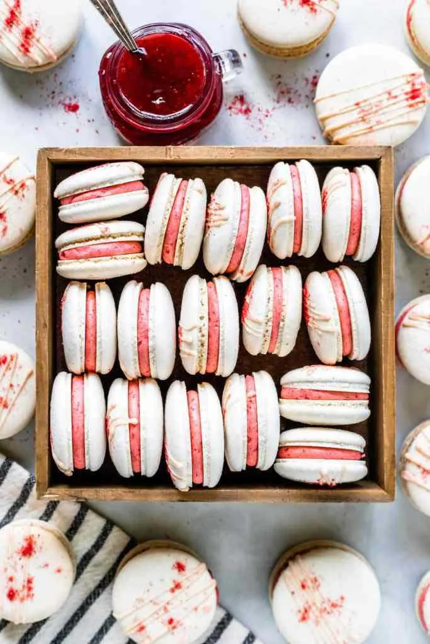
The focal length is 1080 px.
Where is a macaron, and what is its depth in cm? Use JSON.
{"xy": [192, 435], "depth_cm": 57.7}
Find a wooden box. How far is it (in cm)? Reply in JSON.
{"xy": [175, 283], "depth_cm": 60.8}
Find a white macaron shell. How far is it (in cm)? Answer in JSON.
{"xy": [179, 436], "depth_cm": 57.4}
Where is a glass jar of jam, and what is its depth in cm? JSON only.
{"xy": [164, 85], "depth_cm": 59.6}
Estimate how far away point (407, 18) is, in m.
0.648
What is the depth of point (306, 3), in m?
0.628
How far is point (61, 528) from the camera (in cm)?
64.8
